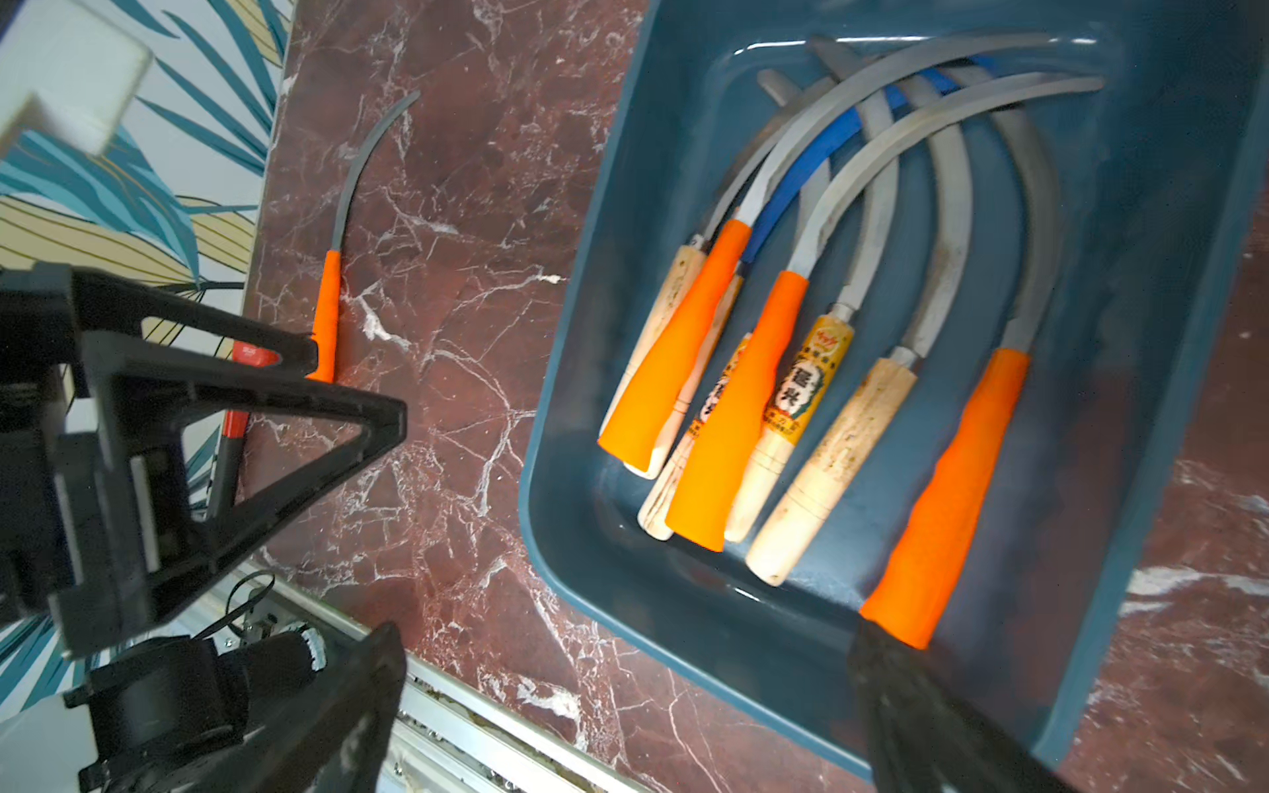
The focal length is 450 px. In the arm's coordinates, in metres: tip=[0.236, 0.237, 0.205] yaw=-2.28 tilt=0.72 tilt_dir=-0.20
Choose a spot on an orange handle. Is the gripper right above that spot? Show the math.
Orange handle: pixel (698, 513)
Where the gripper would land: (744, 532)
Gap right in the picture ~ -0.018 m
Gap up in the picture ~ 0.012 m
Picture right, in the arm's axes = (cos(yaw), sin(yaw)) = (cos(-2.28), sin(-2.28)) = (-0.651, -0.759)
Picture up, in the arm's axes = (-sin(yaw), cos(yaw)) = (0.759, -0.651)
Move = gap right * picture right + gap up * picture up = -0.018 * (-0.651, -0.759) + 0.012 * (0.759, -0.651) = (0.021, 0.006) m
New position = tip + move = (0.236, 0.237) + (0.021, 0.006) = (0.257, 0.243) m
Distance to move = sqrt(0.021**2 + 0.006**2) = 0.022 m
Lined up (within 0.02 m)? 0.022 >= 0.02, so no
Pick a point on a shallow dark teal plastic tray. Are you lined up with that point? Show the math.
Shallow dark teal plastic tray: pixel (1077, 464)
Where the gripper would land: (744, 532)
Gap right in the picture ~ 0.140 m
Gap up in the picture ~ 0.037 m
Picture right, in the arm's axes = (cos(yaw), sin(yaw)) = (cos(-2.28), sin(-2.28)) = (-0.651, -0.759)
Picture up, in the arm's axes = (-sin(yaw), cos(yaw)) = (0.759, -0.651)
Move = gap right * picture right + gap up * picture up = 0.140 * (-0.651, -0.759) + 0.037 * (0.759, -0.651) = (-0.063, -0.130) m
New position = tip + move = (0.236, 0.237) + (-0.063, -0.130) = (0.173, 0.107) m
Distance to move = sqrt((-0.063)**2 + (-0.130)**2) = 0.144 m
Lined up (within 0.02 m)? 0.144 >= 0.02, so no
